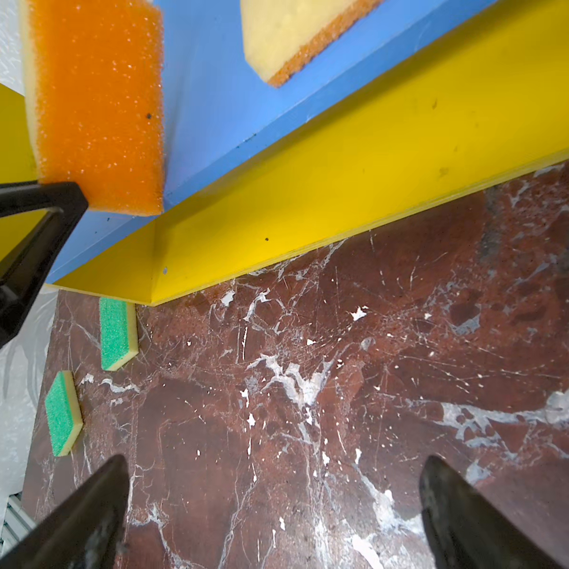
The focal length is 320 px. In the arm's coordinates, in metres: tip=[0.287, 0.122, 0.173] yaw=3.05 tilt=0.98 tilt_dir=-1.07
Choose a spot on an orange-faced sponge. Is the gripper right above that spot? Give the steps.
Orange-faced sponge: at (90, 42)
Spot straight below the gripper: (424, 424)
Error right in the picture: about -0.082 m
Error up in the picture: about 0.183 m
Picture right, in the arm's axes = (cos(yaw), sin(yaw)) = (cos(3.05), sin(3.05)) = (-0.996, 0.091)
Picture up, in the arm's axes = (-sin(yaw), cos(yaw)) = (-0.091, -0.996)
Move = error right * picture right + error up * picture up = -0.082 * (-0.996, 0.091) + 0.183 * (-0.091, -0.996) = (0.065, -0.190) m
New position = tip + move = (0.287, 0.122) + (0.065, -0.190) = (0.352, -0.068) m
Length of the move = sqrt(0.065^2 + (-0.190)^2) = 0.201 m
Lined up (within 0.02 m)? 0.201 >= 0.02, so no
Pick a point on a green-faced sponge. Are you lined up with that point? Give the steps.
Green-faced sponge: at (116, 311)
Spot straight below the gripper: (424, 424)
Error right in the picture: about -0.408 m
Error up in the picture: about 0.130 m
Picture right, in the arm's axes = (cos(yaw), sin(yaw)) = (cos(3.05), sin(3.05)) = (-0.996, 0.091)
Picture up, in the arm's axes = (-sin(yaw), cos(yaw)) = (-0.091, -0.996)
Move = error right * picture right + error up * picture up = -0.408 * (-0.996, 0.091) + 0.130 * (-0.091, -0.996) = (0.395, -0.167) m
New position = tip + move = (0.287, 0.122) + (0.395, -0.167) = (0.682, -0.045) m
Length of the move = sqrt(0.395^2 + (-0.167)^2) = 0.429 m
Lined up (within 0.02 m)? 0.429 >= 0.02, so no
